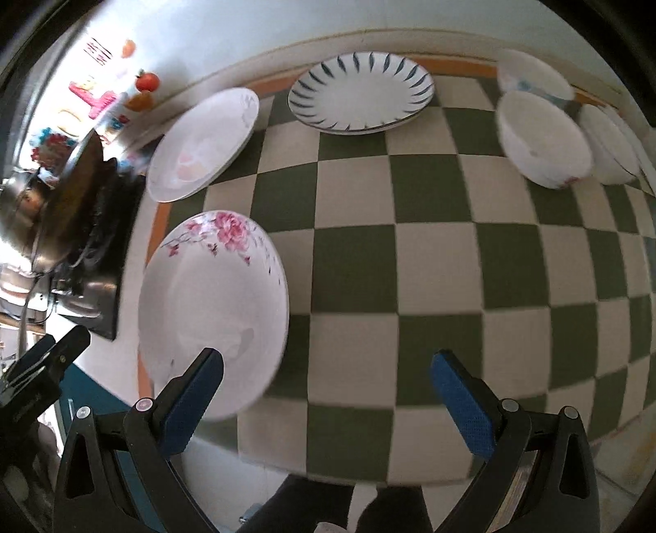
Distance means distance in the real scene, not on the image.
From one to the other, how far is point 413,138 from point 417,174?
1.94 inches

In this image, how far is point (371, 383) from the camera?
19.2 cm

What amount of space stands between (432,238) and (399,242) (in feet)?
0.099

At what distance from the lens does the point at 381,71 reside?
258 mm

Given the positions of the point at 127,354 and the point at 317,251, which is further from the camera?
the point at 127,354

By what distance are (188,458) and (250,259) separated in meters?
1.339

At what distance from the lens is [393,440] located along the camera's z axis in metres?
0.175

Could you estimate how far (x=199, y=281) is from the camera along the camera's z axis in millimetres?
258

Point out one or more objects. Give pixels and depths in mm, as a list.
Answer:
- green-and-cream checked mat [435,263]: 199 mm

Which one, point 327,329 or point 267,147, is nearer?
point 327,329

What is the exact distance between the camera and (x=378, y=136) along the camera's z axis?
0.240 metres

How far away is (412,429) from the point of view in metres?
0.173

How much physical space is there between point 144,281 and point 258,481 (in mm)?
1058

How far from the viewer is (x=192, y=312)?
25.1cm

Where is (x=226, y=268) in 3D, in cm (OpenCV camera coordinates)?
(-10.4, -0.9, 25.0)

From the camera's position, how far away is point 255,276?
0.780 ft

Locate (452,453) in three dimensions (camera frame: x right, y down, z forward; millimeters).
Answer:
(106, 149, 158)

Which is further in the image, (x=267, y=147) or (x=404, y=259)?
(x=267, y=147)
